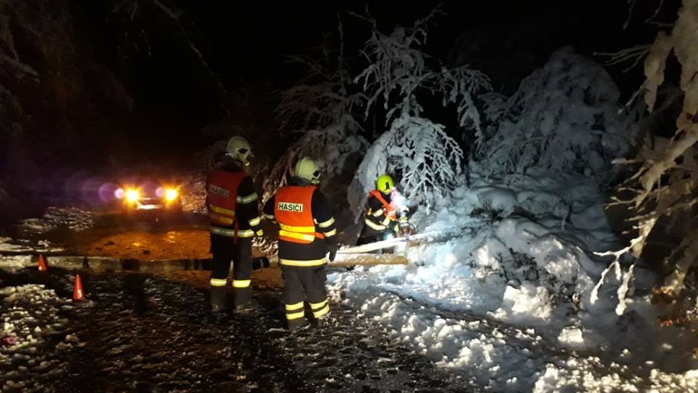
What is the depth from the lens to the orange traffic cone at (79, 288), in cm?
628.5
